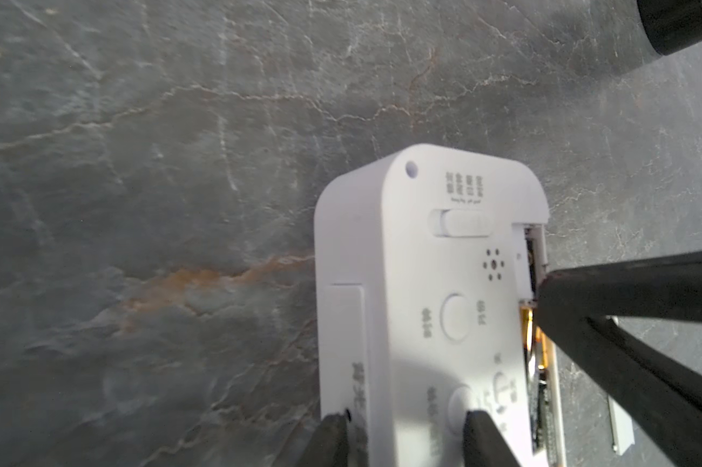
Which way, left or right, should you tell someone standing behind the camera and facing the same way to turn so the black-and-gold battery located at (539, 402) is straight ahead?
right
Sweeping your eyes right to left across the picture, which one do you see second, the black-and-gold battery located at (539, 402) or the alarm located at (412, 301)?
the alarm
